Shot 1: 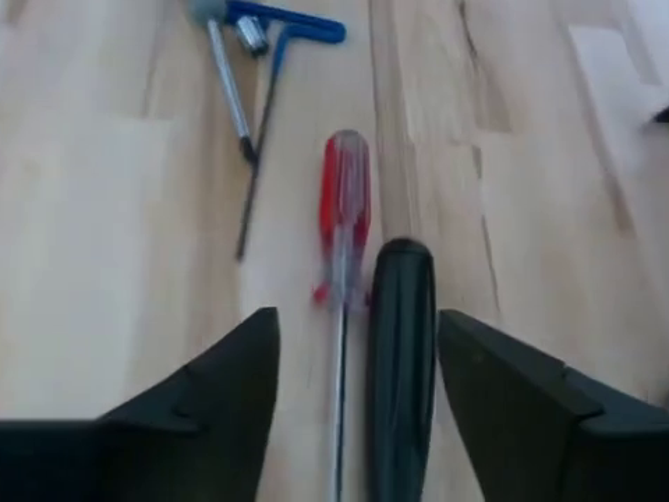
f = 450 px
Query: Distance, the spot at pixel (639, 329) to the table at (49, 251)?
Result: 29.1 cm.
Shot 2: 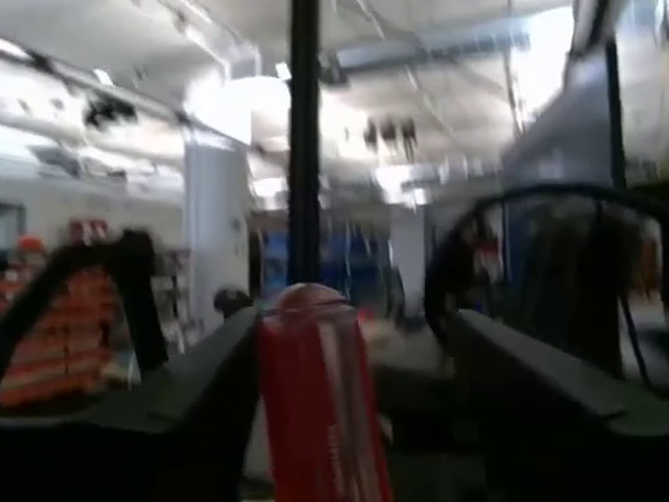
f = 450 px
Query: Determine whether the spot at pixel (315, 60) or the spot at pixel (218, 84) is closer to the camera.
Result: The spot at pixel (315, 60).
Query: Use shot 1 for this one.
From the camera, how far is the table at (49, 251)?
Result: 19.6 cm.
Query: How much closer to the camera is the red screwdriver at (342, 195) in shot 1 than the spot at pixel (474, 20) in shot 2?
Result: 300.6 cm.
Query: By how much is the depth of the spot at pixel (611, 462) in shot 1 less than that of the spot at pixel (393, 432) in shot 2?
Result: 17.4 cm.
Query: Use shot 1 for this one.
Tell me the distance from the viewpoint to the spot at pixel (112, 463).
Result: 3.5 cm.
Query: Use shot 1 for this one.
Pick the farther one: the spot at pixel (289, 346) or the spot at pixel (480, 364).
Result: The spot at pixel (289, 346).
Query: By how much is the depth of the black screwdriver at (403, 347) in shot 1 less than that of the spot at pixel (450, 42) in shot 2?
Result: 315.0 cm.
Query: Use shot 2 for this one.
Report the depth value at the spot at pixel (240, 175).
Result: 418.6 cm.
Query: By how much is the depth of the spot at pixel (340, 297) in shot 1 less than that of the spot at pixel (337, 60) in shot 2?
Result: 332.7 cm.
